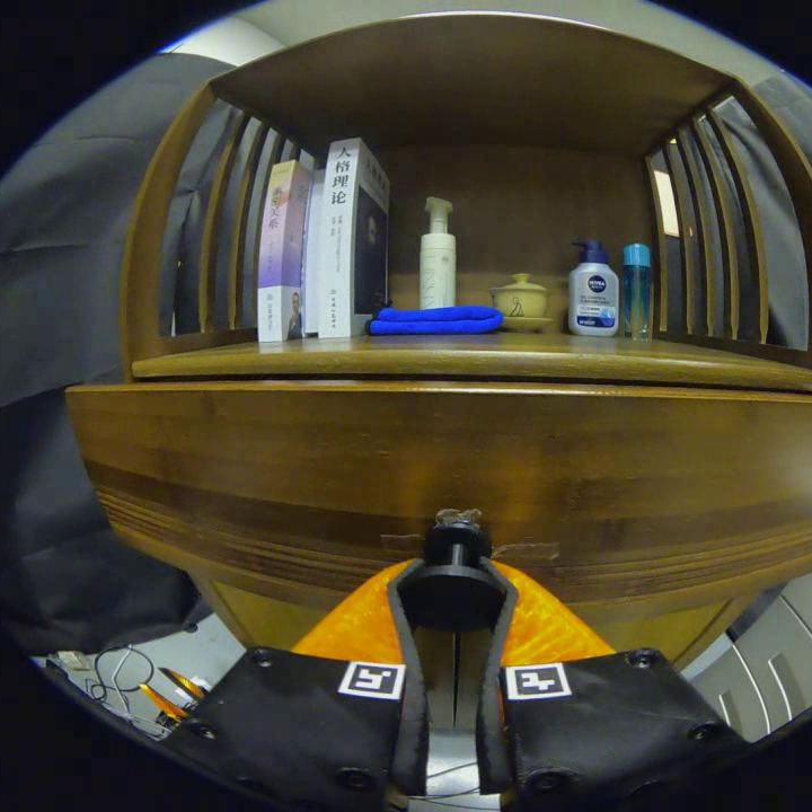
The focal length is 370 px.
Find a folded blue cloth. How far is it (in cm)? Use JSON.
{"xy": [434, 320], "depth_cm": 35.6}
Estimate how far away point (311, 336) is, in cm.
37.8
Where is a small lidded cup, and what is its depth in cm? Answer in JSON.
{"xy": [520, 301], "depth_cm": 40.5}
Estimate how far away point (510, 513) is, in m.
0.140
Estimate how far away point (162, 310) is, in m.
0.220
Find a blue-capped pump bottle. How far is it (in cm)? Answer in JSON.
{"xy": [593, 292], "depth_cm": 39.3}
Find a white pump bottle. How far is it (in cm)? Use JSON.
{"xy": [438, 258], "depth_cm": 38.5}
